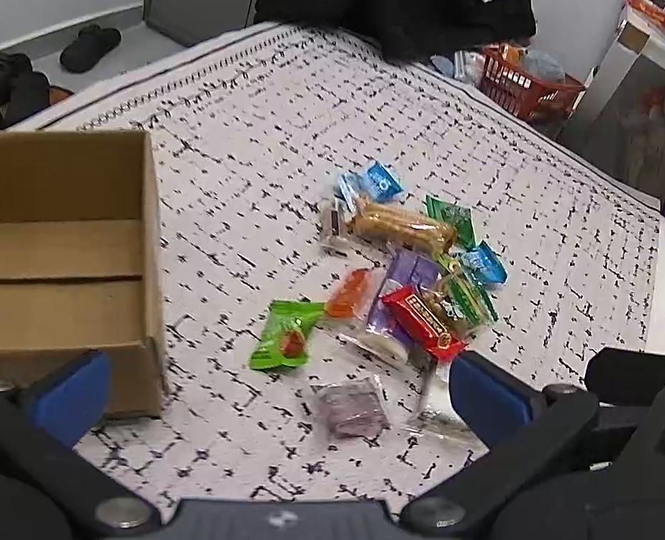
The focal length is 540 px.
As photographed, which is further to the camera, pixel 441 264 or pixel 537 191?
pixel 537 191

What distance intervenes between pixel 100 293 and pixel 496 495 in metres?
0.361

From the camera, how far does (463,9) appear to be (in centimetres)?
78.5

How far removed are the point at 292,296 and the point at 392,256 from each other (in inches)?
4.24

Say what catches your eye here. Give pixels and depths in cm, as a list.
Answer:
- purple sweet (352, 407): 33.4 cm
- green packet (283, 335): 37.7 cm
- box (35, 267): 37.0 cm
- red basket (528, 83): 72.3 cm
- long biscuit pack (402, 227): 46.3 cm
- cloth (503, 180): 61.5 cm

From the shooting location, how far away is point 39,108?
3.632 feet

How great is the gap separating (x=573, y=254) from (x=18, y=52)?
145.7 centimetres

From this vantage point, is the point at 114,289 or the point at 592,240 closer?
the point at 114,289

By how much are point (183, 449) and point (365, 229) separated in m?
0.249

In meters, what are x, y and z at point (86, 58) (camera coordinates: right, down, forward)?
(-0.699, -0.601, 1.327)

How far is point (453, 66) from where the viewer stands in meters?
0.801

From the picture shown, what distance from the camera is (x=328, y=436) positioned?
13.51 inches

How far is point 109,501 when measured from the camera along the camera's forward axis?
62 millimetres

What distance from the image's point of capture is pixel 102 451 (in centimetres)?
30.2

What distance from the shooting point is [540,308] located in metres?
0.475

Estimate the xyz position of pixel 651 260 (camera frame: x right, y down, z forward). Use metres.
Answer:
(0.400, -0.004, 0.583)

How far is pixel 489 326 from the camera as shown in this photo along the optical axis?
444 millimetres

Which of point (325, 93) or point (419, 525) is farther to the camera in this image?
point (325, 93)
